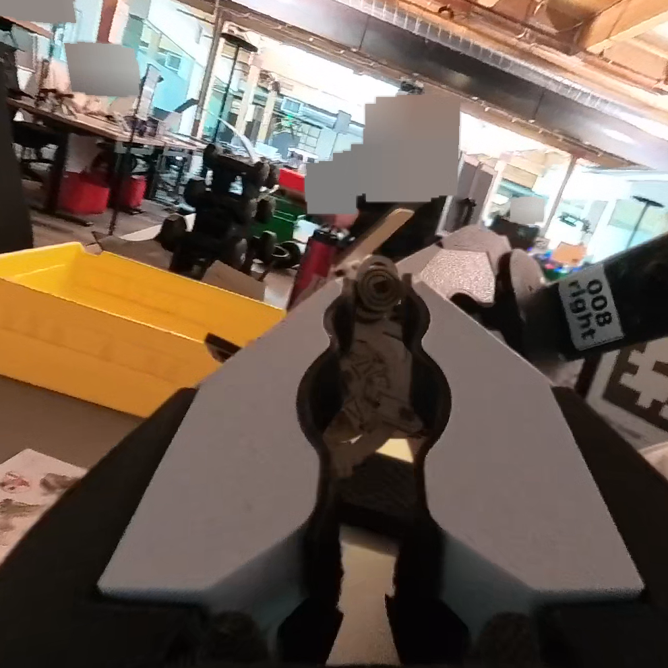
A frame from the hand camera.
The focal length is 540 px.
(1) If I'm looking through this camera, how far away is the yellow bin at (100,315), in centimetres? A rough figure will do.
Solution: It's about 53 centimetres away.
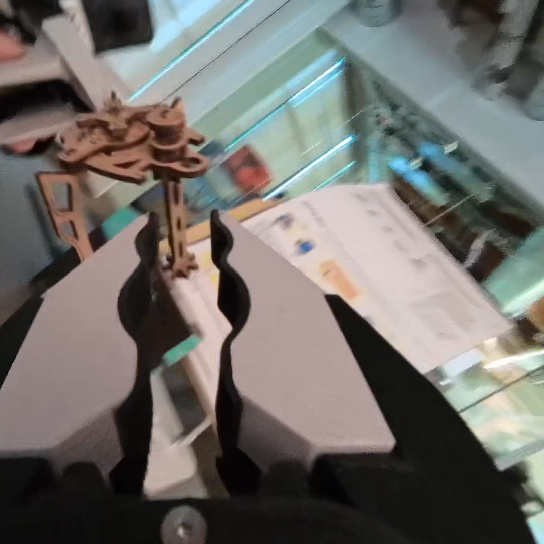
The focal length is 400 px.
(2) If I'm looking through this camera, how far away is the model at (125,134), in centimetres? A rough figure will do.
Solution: It's about 14 centimetres away.
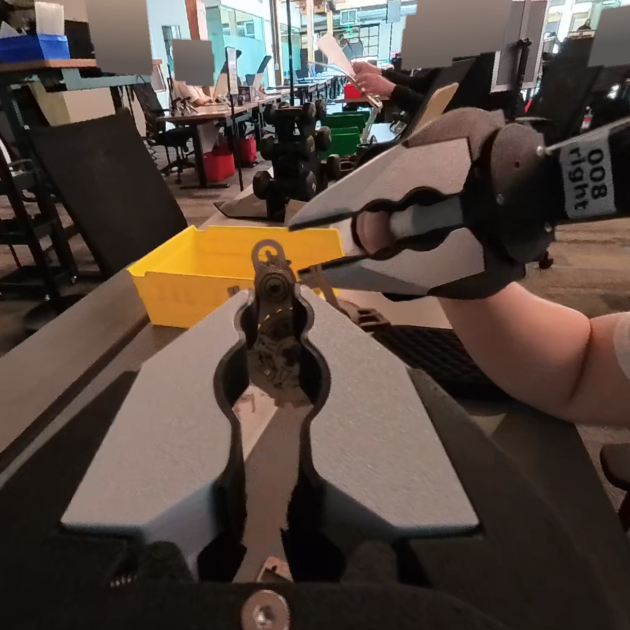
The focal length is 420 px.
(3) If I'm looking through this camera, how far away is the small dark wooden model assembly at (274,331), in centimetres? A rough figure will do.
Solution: It's about 15 centimetres away.
